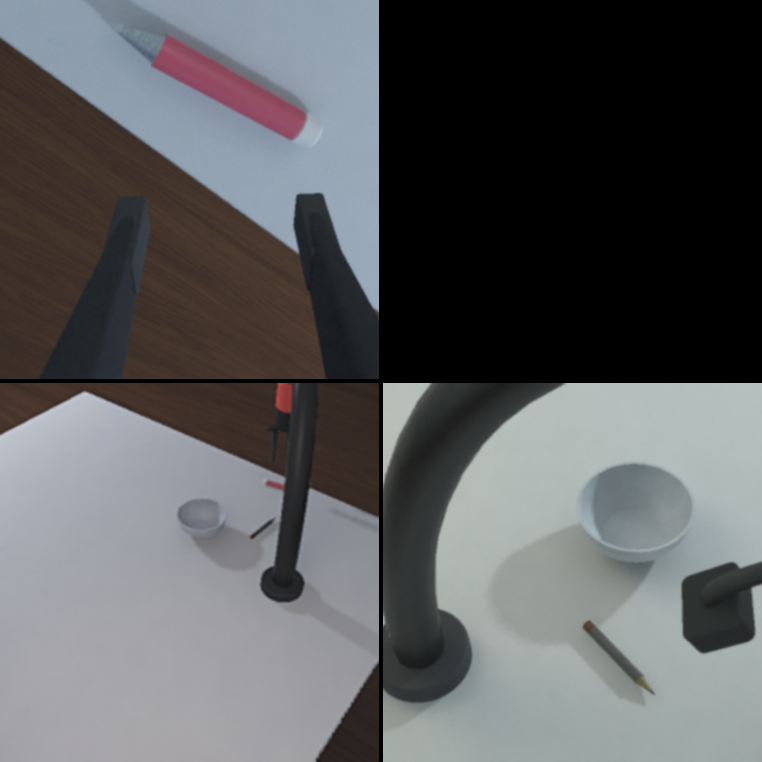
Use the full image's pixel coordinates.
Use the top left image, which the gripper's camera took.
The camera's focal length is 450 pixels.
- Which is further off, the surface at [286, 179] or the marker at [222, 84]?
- In this photo, of the surface at [286, 179] and the marker at [222, 84], the more distant one is the surface at [286, 179].
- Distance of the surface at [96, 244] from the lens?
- The distance from the camera to the surface at [96, 244] is 44.3 in.
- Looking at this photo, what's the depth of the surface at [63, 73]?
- From where the picture was taken, the surface at [63, 73] is about 7.7 in away.
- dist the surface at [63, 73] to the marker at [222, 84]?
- A string stretched from the surface at [63, 73] to the marker at [222, 84] would measure 2.7 in.
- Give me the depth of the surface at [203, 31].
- The surface at [203, 31] is at a depth of 7.1 in.
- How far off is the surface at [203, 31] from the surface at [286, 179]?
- distance from the surface at [286, 179] to the surface at [203, 31] is roughly 3.3 in
